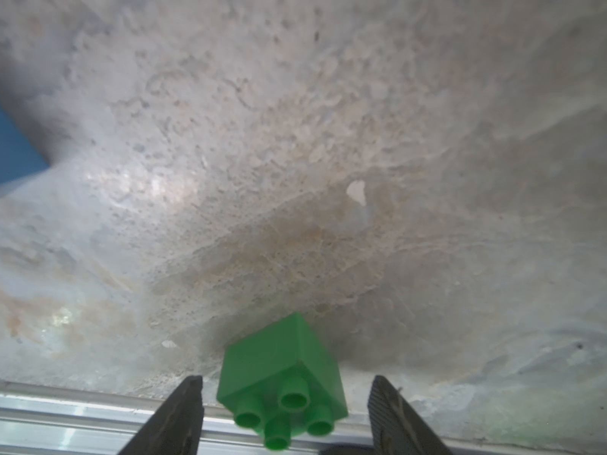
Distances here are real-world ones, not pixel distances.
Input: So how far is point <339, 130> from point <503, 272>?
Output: roughly 7.0 cm
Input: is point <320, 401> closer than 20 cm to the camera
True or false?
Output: True.
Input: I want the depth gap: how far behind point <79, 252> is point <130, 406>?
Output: 3.0 cm more distance.
